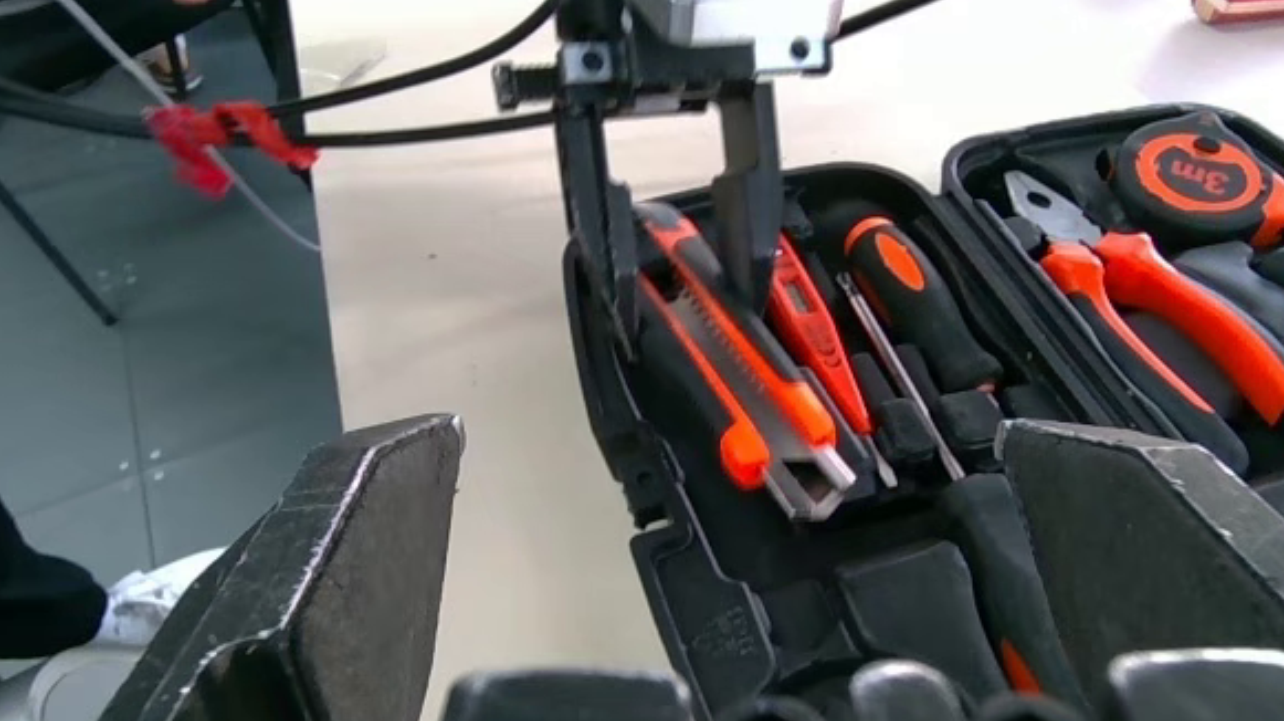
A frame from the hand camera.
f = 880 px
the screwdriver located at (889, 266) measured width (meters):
0.022
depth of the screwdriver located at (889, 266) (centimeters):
29.6
